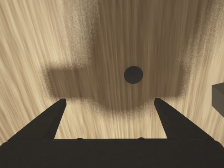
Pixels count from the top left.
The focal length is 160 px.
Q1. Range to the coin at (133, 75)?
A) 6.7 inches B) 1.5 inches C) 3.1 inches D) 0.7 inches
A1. A)

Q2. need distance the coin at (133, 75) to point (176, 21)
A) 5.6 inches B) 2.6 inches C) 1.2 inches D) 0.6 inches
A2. B)

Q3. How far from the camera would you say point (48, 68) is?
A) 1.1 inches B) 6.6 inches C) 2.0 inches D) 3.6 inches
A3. B)

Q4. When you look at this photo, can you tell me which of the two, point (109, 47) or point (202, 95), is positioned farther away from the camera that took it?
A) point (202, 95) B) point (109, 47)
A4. A)

